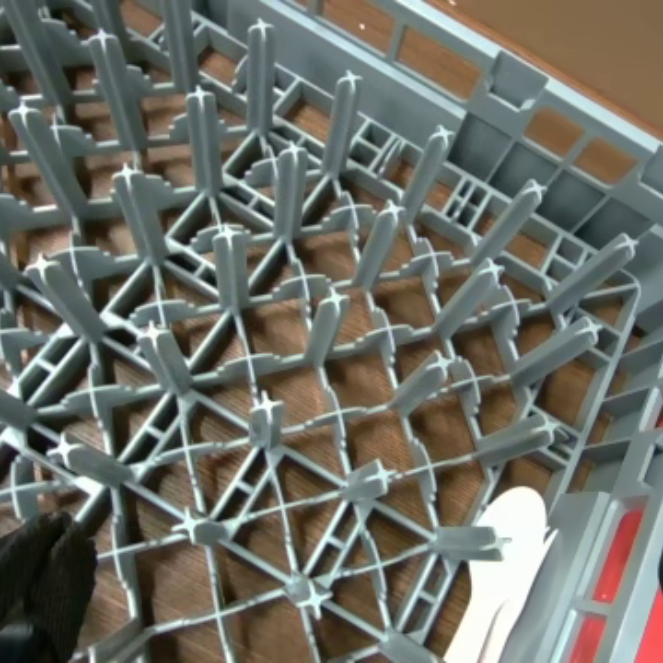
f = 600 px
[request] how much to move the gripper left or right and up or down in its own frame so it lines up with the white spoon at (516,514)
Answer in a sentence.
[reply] It's 7.3 centimeters to the right and 14.3 centimeters down.
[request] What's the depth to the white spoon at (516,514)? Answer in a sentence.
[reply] Its depth is about 30.5 centimeters.
